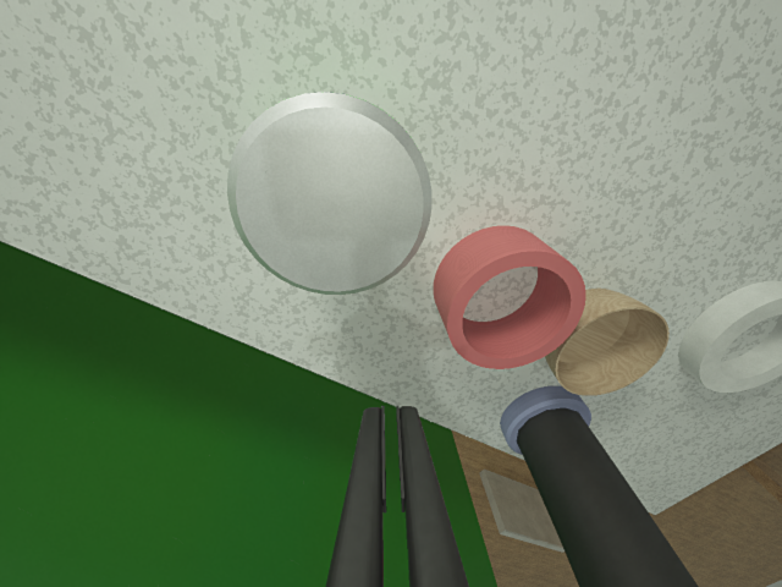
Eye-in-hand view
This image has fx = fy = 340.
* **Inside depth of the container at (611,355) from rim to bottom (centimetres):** 3.6
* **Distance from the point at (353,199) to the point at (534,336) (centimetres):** 19.7
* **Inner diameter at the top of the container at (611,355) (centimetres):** 8.9
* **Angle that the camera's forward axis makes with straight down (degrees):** 31
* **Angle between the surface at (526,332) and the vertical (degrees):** 0
